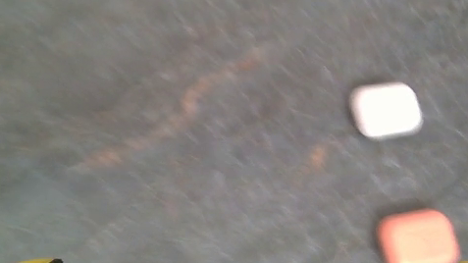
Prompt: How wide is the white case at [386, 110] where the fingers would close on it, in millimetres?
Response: About 60 mm.

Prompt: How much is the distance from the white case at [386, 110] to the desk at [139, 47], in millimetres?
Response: Approximately 210 mm.

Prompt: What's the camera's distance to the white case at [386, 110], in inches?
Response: 12.6 in from the camera.

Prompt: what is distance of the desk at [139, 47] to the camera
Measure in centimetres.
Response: Looks like 31.7 cm.

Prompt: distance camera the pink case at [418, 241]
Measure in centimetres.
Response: About 29.0 cm.

